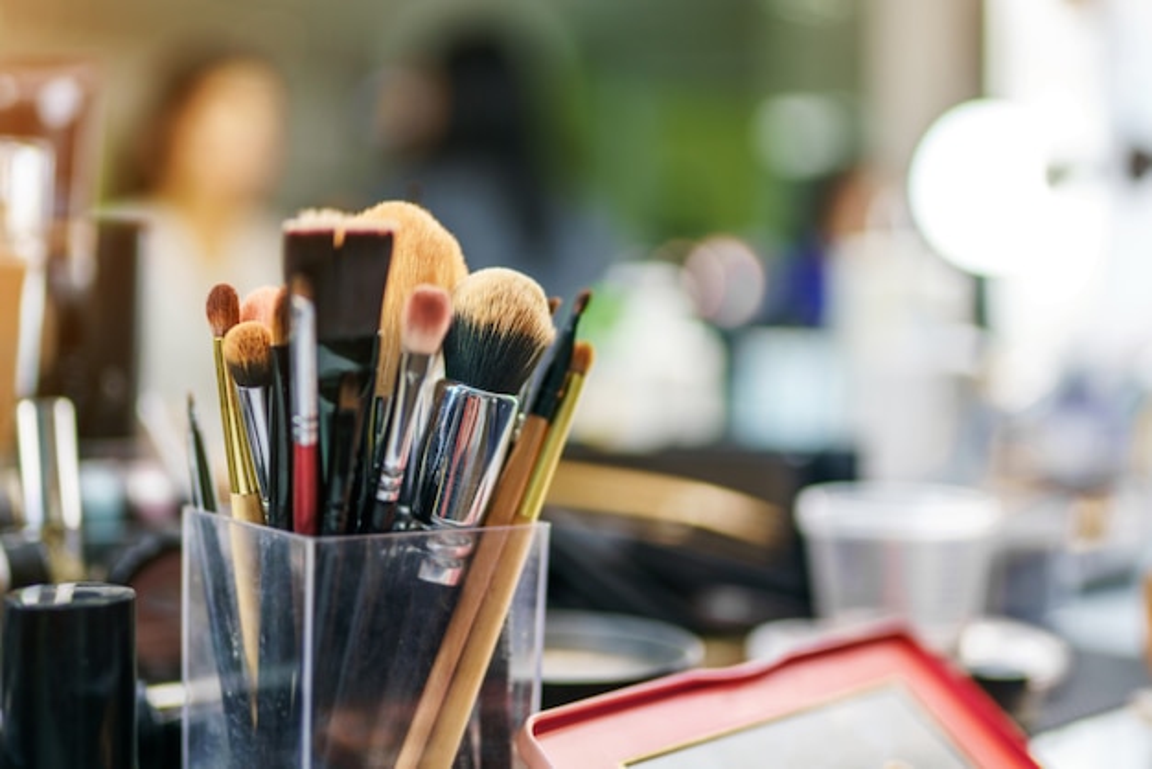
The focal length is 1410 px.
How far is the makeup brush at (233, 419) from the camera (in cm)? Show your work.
Opposite edges: (219, 282), (248, 522)
Real size parallel to the image plane ≈ 6.9 cm
Size in pixels = sqrt((248 - 219)^2 + (522 - 282)^2) = 242 px
Distance = focal length * real size / size in pixels = 1410 * 6.9 / 242 = 40.2 cm
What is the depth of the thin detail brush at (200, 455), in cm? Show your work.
Opposite edges: (187, 395), (208, 511)
Real size parallel to the image plane ≈ 3.7 cm
Size in pixels = sqrt((208 - 187)^2 + (511 - 395)^2) = 118 px
Distance = focal length * real size / size in pixels = 1410 * 3.7 / 118 = 44.2 cm
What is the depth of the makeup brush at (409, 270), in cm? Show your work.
Opposite edges: (361, 211), (375, 466)
Real size parallel to the image plane ≈ 7.3 cm
Size in pixels = sqrt((375 - 361)^2 + (466 - 211)^2) = 255 px
Distance = focal length * real size / size in pixels = 1410 * 7.3 / 255 = 40.4 cm
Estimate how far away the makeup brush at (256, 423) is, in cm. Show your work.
Opposite edges: (255, 321), (267, 513)
Real size parallel to the image plane ≈ 5.2 cm
Size in pixels = sqrt((267 - 255)^2 + (513 - 321)^2) = 192 px
Distance = focal length * real size / size in pixels = 1410 * 5.2 / 192 = 38.2 cm
